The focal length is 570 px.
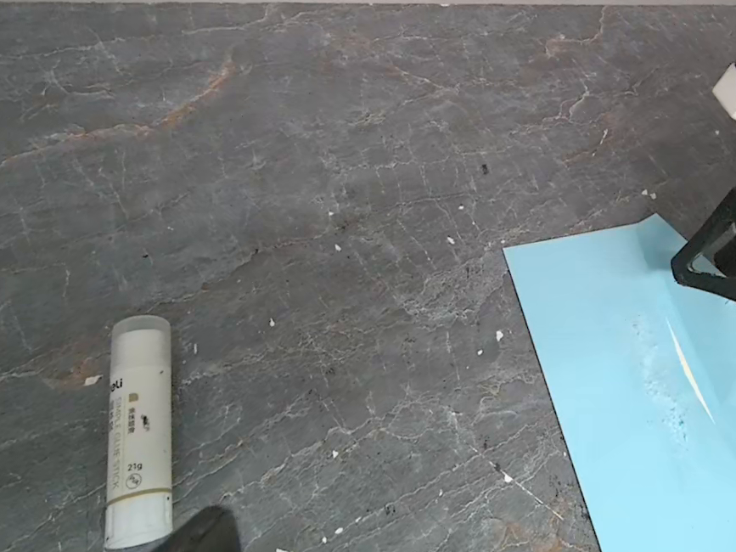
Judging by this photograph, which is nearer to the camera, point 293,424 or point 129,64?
point 293,424

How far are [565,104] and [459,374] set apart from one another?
23.8 cm

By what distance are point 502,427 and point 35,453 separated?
0.227 meters

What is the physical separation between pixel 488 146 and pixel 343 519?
0.825ft

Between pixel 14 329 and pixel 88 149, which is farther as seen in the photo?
pixel 88 149

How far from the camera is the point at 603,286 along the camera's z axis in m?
0.366

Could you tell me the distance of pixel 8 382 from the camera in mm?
344

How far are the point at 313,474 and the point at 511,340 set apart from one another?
13.1 centimetres

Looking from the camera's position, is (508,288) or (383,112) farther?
(383,112)

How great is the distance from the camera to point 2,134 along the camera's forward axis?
16.16 inches

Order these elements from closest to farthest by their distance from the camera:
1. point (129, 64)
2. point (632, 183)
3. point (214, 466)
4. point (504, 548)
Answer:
point (504, 548) < point (214, 466) < point (632, 183) < point (129, 64)

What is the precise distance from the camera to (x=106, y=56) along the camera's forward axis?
44.3cm

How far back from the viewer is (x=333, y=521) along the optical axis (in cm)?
31.0

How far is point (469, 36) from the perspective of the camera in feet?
1.542

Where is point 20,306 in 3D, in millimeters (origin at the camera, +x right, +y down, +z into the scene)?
(-173, 12, 361)

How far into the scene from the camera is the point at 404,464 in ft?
1.056

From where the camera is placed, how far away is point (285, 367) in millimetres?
346

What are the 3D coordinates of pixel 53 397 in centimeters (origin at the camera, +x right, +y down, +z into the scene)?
(-14.6, 5.3, 34.0)

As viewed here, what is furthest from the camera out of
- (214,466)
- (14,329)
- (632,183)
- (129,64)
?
(129,64)

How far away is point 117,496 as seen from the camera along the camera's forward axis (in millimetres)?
296

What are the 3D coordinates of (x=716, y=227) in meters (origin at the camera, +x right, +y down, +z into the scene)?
(0.199, -0.025, 0.288)

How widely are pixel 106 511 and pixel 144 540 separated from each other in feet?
0.085

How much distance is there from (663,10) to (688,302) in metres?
0.314
